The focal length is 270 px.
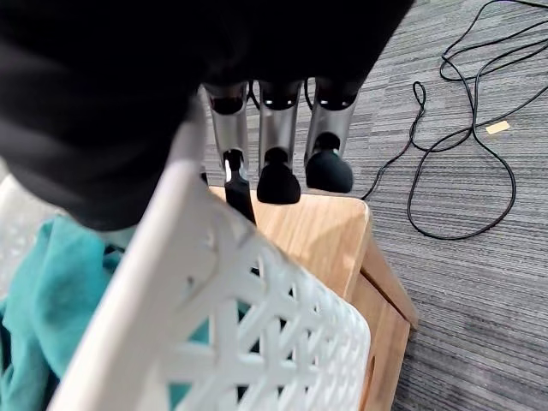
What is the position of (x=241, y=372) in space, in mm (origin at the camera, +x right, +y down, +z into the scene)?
(-9, 51, 90)

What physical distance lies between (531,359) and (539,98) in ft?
2.156

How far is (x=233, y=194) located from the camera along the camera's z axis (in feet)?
0.396

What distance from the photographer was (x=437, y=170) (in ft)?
2.502

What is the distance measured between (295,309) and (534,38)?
1152mm

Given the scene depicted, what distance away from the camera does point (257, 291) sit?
9.6 centimetres

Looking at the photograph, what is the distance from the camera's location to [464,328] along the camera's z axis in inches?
23.47

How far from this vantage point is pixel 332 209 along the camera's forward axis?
0.248 meters

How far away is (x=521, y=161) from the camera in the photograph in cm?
66.8

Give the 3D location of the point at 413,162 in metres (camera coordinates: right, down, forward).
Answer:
(0.435, -0.176, 0.807)

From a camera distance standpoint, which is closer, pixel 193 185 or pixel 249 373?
pixel 193 185

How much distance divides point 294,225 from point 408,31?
1152 millimetres

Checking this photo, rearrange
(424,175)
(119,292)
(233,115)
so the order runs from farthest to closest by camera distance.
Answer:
1. (424,175)
2. (233,115)
3. (119,292)

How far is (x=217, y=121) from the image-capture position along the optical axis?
0.111m

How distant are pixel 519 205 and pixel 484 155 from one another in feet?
0.531

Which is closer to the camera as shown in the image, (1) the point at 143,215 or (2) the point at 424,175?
(1) the point at 143,215

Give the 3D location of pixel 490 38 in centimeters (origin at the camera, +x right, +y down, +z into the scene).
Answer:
(69.6, -57.3, 83.1)

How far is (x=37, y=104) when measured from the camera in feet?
0.149

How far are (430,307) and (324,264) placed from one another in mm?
559

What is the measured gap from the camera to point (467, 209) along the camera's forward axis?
68.7cm

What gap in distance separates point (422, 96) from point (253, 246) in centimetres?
101.9

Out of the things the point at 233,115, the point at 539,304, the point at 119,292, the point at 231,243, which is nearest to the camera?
the point at 119,292

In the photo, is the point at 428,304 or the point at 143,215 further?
the point at 428,304
